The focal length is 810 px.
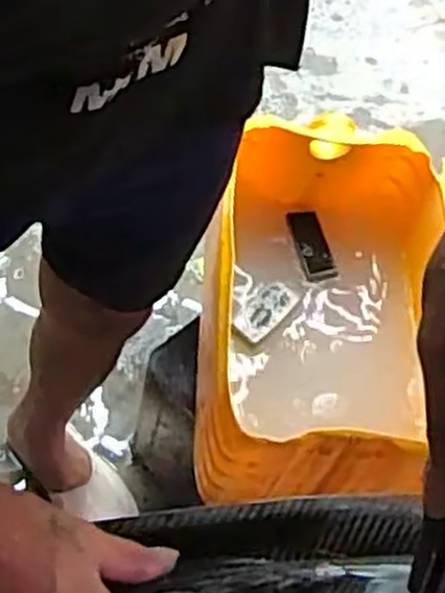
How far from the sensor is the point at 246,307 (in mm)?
905

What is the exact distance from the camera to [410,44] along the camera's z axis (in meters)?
1.812

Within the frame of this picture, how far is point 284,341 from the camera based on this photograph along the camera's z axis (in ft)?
2.988

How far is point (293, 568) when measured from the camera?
40.2 cm

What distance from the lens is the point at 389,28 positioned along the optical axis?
1.829m

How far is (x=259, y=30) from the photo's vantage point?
508 millimetres

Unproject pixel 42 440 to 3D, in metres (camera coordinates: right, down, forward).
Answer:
(-0.253, 0.198, 1.130)

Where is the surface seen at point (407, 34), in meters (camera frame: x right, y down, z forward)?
(0.412, -0.591, 1.829)

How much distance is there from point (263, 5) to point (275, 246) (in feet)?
1.836

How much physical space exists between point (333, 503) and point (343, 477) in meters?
0.343

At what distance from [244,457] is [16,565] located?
17.75 inches

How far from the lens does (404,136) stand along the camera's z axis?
3.091 ft

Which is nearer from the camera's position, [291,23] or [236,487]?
[291,23]

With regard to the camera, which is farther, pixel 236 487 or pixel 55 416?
pixel 55 416

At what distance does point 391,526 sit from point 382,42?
1549mm

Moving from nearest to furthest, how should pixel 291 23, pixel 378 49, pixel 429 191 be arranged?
pixel 291 23, pixel 429 191, pixel 378 49

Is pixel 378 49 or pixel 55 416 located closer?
pixel 55 416

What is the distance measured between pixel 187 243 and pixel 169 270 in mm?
37

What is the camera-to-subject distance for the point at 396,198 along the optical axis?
101.4 centimetres

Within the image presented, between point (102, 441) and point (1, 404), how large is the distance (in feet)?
0.582

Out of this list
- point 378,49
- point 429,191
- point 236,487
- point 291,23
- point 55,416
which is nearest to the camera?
point 291,23

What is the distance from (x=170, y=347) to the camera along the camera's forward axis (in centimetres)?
100.9

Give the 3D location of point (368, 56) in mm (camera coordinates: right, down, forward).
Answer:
(316, -529, 1778)
